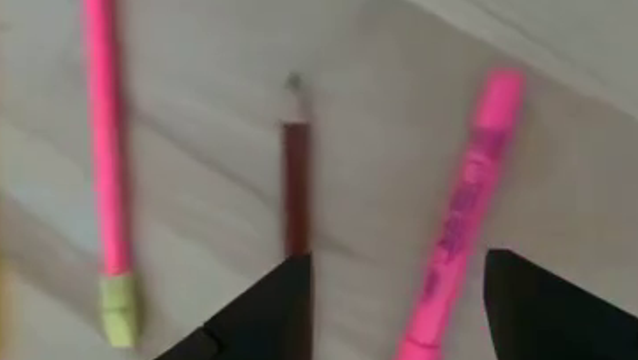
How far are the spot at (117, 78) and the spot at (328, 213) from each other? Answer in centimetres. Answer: 7.3
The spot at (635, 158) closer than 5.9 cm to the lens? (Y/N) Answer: N.
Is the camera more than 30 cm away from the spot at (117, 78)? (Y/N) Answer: N.
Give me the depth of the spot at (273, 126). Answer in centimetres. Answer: 15.4
